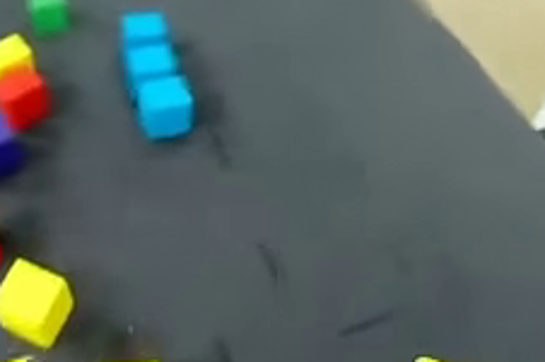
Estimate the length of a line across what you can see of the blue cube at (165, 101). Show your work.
Actual span ≈ 4.2 cm
Opposite edges: (165, 78), (165, 138)
Span in pixels = 138 - 78 = 60 px
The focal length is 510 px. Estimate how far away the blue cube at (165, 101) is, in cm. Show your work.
Distance from the camera = focal length · actual span / span in pixels = 510 · 4.2 / 60 = 35.7 cm
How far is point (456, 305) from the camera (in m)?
0.302
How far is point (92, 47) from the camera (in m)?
0.407
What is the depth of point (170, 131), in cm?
34.9
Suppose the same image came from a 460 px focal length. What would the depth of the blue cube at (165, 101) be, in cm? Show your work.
Distance from the camera = focal length · actual span / span in pixels = 460 · 4.2 / 60 = 32.2 cm
